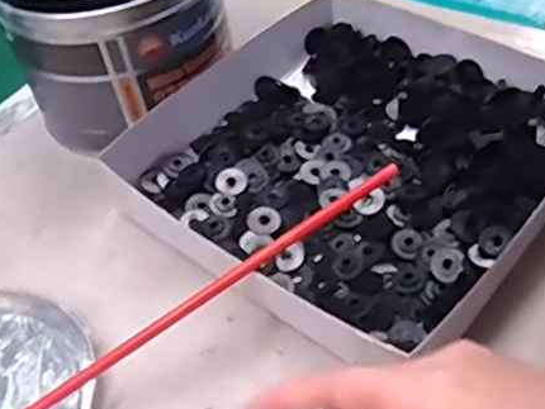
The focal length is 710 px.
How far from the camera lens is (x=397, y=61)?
45.6 centimetres

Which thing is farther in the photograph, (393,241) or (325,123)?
(325,123)

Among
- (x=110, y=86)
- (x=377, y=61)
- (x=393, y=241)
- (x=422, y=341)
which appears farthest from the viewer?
(x=377, y=61)

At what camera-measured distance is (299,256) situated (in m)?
0.371

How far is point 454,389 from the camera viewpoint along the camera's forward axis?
0.217 meters

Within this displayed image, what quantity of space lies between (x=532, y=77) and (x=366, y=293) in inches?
6.61

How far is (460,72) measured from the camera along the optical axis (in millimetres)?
431

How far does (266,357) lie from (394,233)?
9.0 cm

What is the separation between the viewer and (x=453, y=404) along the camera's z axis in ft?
0.703

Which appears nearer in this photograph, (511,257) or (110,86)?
(511,257)

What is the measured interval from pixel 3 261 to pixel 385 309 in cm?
21.0

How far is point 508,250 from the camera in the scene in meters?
0.335

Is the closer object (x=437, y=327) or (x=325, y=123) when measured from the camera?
(x=437, y=327)

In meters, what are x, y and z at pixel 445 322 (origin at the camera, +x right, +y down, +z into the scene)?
(0.078, 0.053, 0.316)

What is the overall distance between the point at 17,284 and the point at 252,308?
0.128 metres

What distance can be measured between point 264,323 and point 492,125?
16.6cm

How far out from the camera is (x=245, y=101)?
1.502 ft

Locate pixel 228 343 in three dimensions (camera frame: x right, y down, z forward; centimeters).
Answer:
(-2.0, 6.6, 34.8)

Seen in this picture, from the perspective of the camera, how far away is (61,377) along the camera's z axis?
34.9 cm

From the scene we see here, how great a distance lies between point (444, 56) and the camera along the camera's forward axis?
17.33 inches

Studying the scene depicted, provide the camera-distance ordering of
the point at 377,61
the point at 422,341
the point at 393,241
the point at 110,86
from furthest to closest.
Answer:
the point at 377,61 > the point at 110,86 > the point at 393,241 > the point at 422,341

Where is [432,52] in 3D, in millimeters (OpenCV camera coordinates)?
(103, -98, 447)

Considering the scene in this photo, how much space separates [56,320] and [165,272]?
57 millimetres
